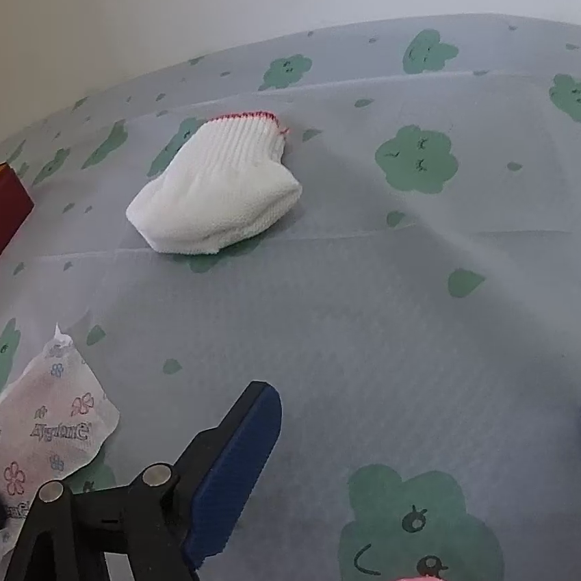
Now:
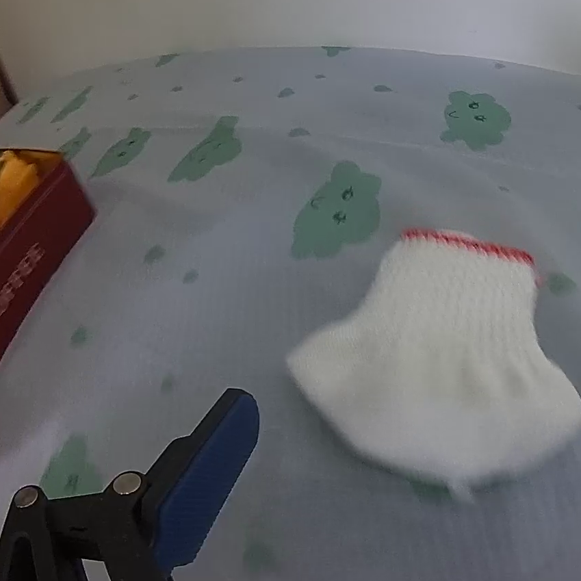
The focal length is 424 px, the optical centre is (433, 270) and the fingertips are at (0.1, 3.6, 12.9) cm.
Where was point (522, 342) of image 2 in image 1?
[251, 157]
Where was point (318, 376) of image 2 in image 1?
[137, 214]
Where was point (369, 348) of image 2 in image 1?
[161, 186]
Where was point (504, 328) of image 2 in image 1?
[237, 151]
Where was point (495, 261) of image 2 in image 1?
[238, 120]
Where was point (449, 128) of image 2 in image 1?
[265, 82]
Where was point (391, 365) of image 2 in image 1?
[168, 188]
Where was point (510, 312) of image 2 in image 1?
[245, 143]
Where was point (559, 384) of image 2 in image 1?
[272, 169]
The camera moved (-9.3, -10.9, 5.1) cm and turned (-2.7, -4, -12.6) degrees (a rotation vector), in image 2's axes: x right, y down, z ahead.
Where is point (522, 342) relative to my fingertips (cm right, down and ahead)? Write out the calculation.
Match in image 1: (251, 157)
Lens distortion: too large to triangulate
Estimated depth ≈ 14.5 cm
Right of the camera = (x - centre x) × depth / focal length = (522 - 433) × 14.5 / 424 = 3.0 cm
Down from the camera = (y - centre y) × depth / focal length = (342 - 270) × 14.5 / 424 = 2.5 cm
From the fingertips = (right, down, depth) - fingertips = (3.0, 2.5, 14.5) - (0.1, 3.6, 12.9) = (2.9, -1.1, 1.6) cm
Is that point where the fingertips would close? no
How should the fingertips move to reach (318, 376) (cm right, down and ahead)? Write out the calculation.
Match in image 1: (137, 214)
Lens distortion: too large to triangulate
Estimated depth ≈ 13.7 cm
Right of the camera ≈ -3.9 cm
Down from the camera ≈ 3.6 cm
From the fingertips = (right, down, depth) - fingertips = (-3.9, 3.6, 13.7) - (0.1, 3.6, 12.9) = (-4.0, 0.0, 0.8) cm
Is that point where the fingertips would close? maybe
